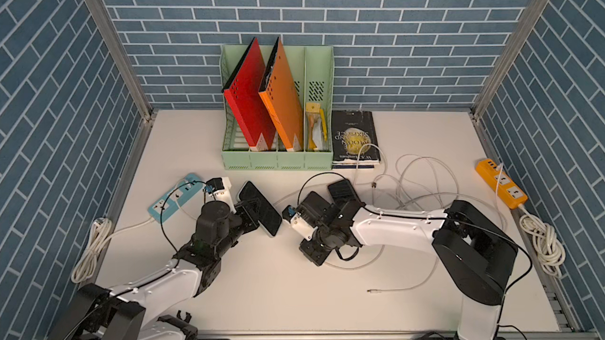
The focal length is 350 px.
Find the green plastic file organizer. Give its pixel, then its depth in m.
(311, 68), 1.090 m
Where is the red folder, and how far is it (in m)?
(241, 90), 0.885 m
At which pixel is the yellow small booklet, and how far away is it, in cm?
(317, 123), 114.1 cm
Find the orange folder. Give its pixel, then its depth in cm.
(278, 92), 96.1 cm
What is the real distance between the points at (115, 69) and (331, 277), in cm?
89.2
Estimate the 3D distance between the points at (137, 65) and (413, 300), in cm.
105.7
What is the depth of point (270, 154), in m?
1.01
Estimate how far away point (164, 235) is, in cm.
71.2
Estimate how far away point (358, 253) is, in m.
0.75
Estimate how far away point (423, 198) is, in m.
1.01
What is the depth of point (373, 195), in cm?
102.0
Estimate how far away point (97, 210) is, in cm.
97.8
